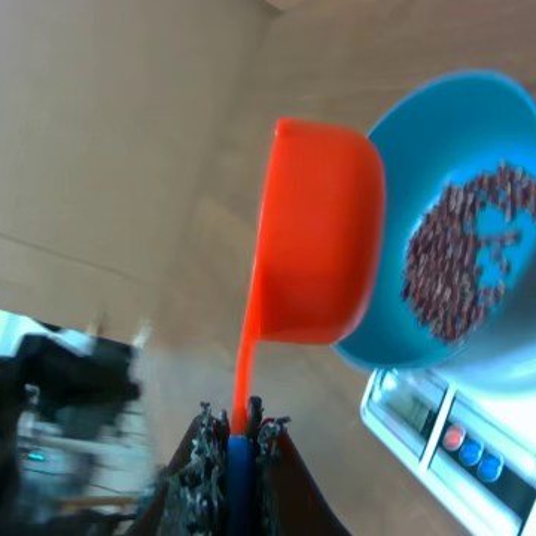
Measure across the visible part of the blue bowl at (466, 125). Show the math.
Actual size ≈ 13.5 cm
Edges: (452, 355), (496, 74)
Size in pixels = √((496 - 452)² + (355 - 74)²) = 284 px
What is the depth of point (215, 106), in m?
0.982
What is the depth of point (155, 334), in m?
1.001
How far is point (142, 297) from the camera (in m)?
1.082
